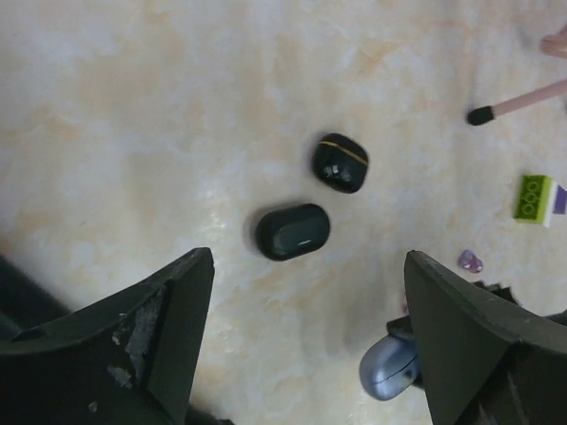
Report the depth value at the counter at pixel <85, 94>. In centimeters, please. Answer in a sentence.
Its depth is about 25.1 cm.
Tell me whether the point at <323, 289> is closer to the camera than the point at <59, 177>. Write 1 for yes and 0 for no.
0
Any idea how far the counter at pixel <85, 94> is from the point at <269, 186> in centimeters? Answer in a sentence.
They're about 14.1 cm apart.
